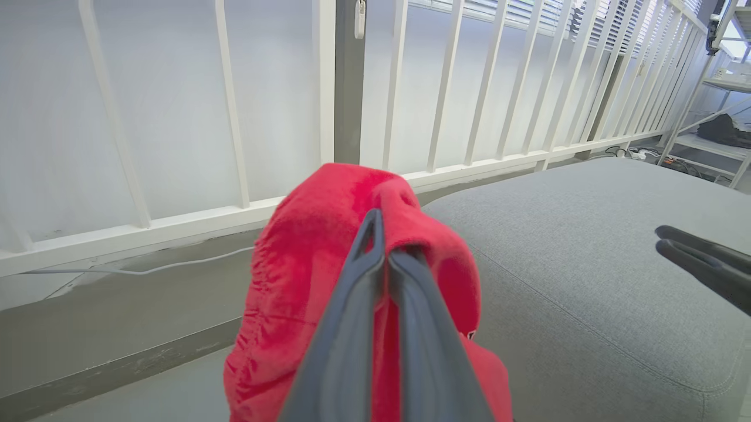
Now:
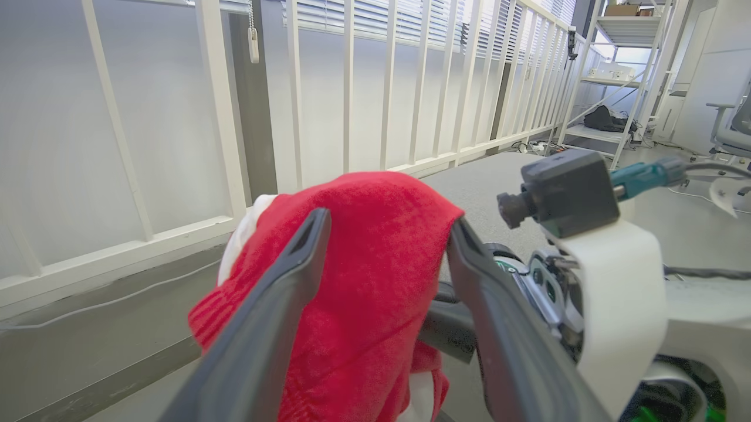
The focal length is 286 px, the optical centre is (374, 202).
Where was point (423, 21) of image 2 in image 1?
[537, 2]
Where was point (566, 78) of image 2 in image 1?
[682, 78]
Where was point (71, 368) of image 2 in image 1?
[166, 318]
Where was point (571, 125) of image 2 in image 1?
[682, 133]
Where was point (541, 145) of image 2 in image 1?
[642, 153]
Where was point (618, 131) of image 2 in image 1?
[742, 146]
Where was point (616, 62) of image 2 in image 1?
[747, 63]
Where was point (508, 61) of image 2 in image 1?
[621, 53]
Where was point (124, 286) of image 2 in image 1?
[214, 247]
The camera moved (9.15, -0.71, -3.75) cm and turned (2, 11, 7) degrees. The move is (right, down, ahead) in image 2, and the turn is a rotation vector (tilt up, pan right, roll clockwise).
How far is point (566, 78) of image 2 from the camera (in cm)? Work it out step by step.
Same point in image 1: (682, 78)
Lens distortion: too large to triangulate
Depth by eye: about 282.2 cm
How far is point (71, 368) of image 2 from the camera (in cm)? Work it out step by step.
Same point in image 1: (166, 318)
Lens distortion: too large to triangulate
Depth by eye: about 52.0 cm
